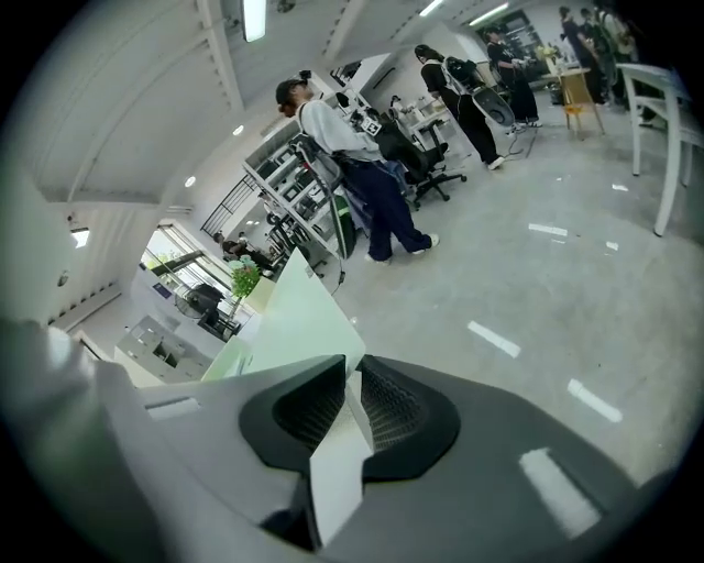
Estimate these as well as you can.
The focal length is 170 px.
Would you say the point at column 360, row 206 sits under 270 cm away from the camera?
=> yes
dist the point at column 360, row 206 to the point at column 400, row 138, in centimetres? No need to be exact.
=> Straight line: 75 cm.
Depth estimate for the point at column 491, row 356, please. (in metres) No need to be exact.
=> About 0.59 m.
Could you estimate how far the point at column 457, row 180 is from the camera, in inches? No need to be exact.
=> Somewhere near 66 in.
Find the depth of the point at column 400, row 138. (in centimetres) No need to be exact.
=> 122 cm, roughly.
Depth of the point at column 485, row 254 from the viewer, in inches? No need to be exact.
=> 36 in or so.
